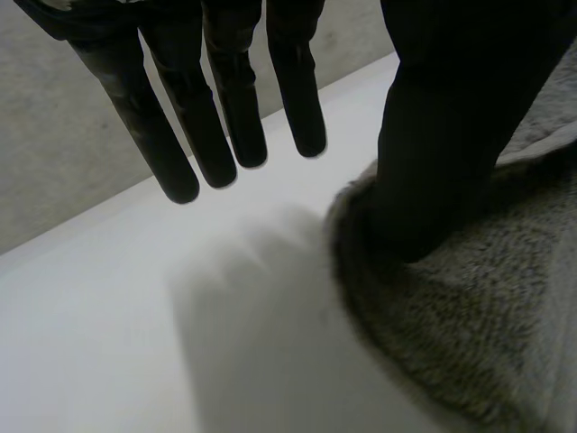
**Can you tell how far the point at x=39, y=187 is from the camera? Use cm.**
Around 52.7cm.

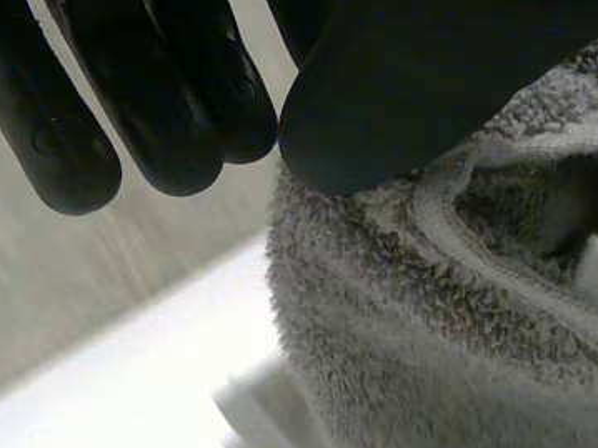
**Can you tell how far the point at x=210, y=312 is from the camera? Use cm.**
Around 62.2cm.

